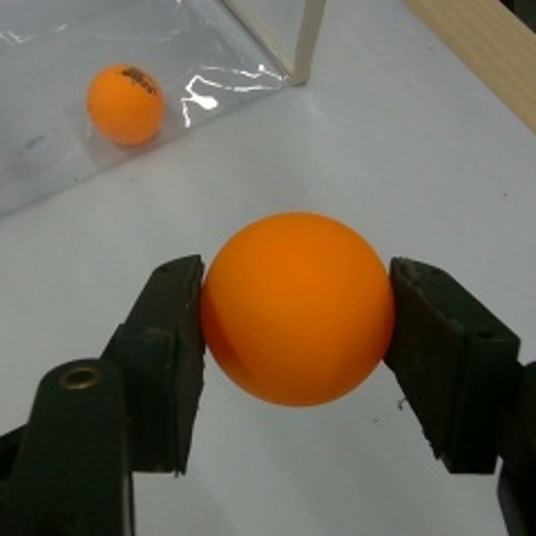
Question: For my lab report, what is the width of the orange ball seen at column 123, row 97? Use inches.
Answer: Measured across, the orange ball seen at column 123, row 97 comes to 1.5 inches.

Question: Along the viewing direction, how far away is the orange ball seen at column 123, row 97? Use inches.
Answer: The estimated depth of the orange ball seen at column 123, row 97 from the camera is 9.5 inches.

